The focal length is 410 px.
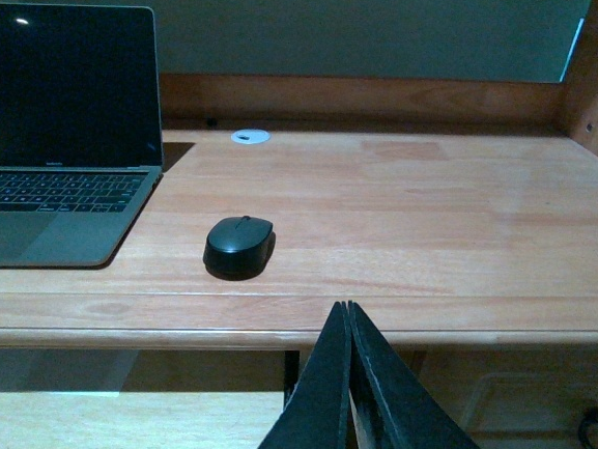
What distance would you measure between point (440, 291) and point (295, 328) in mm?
139

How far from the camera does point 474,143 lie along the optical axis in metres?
0.680

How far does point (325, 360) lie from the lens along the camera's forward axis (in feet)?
0.252

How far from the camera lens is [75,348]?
13.21 inches

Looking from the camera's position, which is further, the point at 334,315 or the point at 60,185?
the point at 60,185

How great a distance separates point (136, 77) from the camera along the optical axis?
0.531 m

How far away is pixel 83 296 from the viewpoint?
359 millimetres

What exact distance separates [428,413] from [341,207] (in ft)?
1.433

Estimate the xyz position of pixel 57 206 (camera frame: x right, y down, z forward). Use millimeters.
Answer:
(-277, -20, 472)

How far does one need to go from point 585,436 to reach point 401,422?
48.7cm

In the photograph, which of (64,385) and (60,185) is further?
(60,185)

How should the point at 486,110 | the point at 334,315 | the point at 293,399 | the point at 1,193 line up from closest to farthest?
the point at 293,399 < the point at 334,315 < the point at 1,193 < the point at 486,110

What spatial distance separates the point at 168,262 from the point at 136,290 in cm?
4.5

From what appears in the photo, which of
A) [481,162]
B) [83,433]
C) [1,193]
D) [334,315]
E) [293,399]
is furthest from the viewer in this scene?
[481,162]

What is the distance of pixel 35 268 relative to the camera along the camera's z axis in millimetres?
389

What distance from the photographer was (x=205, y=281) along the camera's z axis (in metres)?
0.379

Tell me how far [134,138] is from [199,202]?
0.477ft

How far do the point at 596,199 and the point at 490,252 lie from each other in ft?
0.724

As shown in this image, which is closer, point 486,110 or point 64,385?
point 64,385

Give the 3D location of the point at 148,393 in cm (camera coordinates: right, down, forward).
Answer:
(-13.0, 14.6, 35.7)

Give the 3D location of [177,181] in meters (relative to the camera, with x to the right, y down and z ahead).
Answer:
(-0.161, -0.056, 0.549)

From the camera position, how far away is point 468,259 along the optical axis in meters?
0.415

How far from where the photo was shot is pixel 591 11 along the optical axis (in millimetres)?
679
